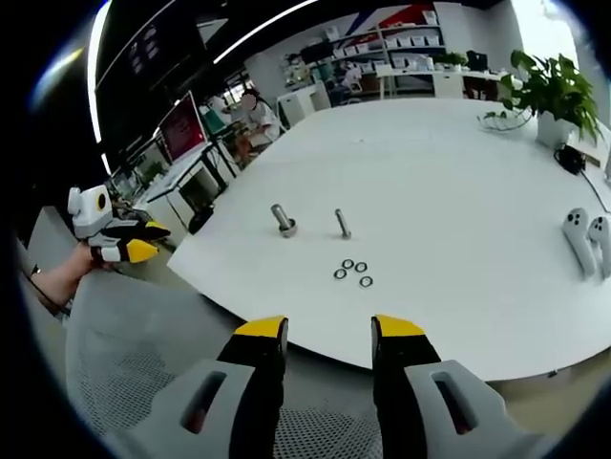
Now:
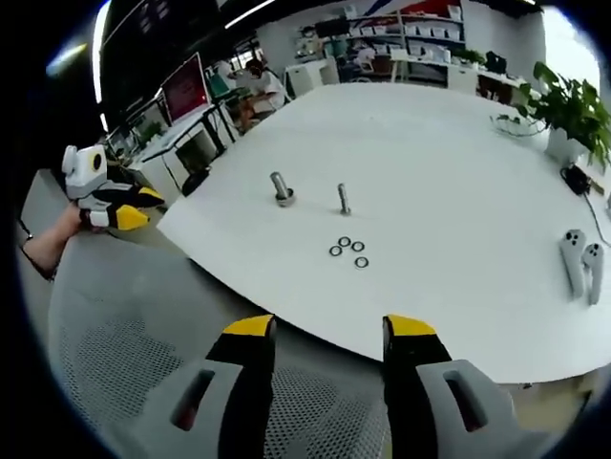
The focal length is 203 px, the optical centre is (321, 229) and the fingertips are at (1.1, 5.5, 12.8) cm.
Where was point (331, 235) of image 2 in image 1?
[334, 259]
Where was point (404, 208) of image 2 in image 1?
[402, 224]
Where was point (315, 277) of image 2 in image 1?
[322, 301]
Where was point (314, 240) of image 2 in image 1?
[318, 266]
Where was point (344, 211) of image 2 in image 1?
[344, 235]
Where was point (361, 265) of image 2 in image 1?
[366, 284]
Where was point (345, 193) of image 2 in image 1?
[343, 218]
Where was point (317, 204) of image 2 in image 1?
[318, 231]
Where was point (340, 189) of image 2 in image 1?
[338, 215]
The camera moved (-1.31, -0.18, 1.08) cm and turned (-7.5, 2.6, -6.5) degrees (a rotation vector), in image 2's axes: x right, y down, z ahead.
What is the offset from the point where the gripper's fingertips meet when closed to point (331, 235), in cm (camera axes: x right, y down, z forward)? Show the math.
Match in image 1: (334, 259)
Lens distortion: small
Corrected for the turn = (334, 259) rotated by (7.5, -2.6, 6.5) degrees = (323, 233)
Shift in x = 323 - 331 = -8 px, too small to triangulate
Depth ~ 31.4 cm
Right of the camera = (x - centre x) * depth / focal length = (331 - 321) * 31.4 / 203 = 1.5 cm
Down from the camera = (y - centre y) * depth / focal length = (235 - 229) * 31.4 / 203 = 0.9 cm
From the fingertips = (right, down, depth) - fingertips = (1.5, 0.9, 31.4) - (1.1, 5.5, 12.8) = (0.4, -4.6, 18.6) cm
Would the fingertips close on that exact spot? no
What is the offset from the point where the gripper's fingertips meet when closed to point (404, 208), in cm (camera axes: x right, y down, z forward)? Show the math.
Match in image 1: (402, 224)
Lens distortion: too large to triangulate
Depth ~ 31.5 cm
Right of the camera ~ 13.7 cm
Down from the camera ~ -3.4 cm
From the fingertips = (right, down, depth) - fingertips = (13.7, -3.4, 31.5) - (1.1, 5.5, 12.8) = (12.6, -8.9, 18.7) cm
Would the fingertips close on that exact spot? no
